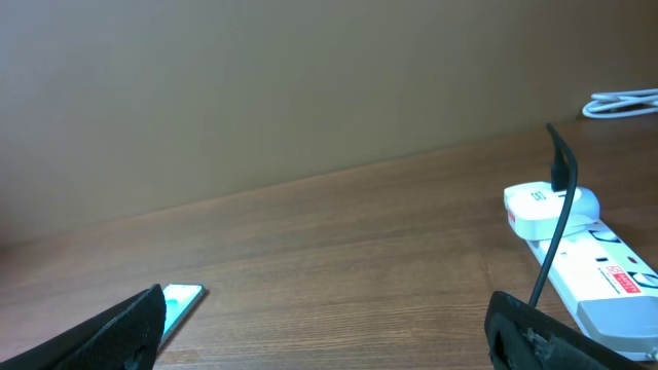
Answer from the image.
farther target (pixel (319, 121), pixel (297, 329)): Pixel (319, 121)
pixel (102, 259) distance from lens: 60.1 cm
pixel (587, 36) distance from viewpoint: 48.9 cm
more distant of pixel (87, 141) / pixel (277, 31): Pixel (87, 141)
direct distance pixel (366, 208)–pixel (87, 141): 59.0 cm
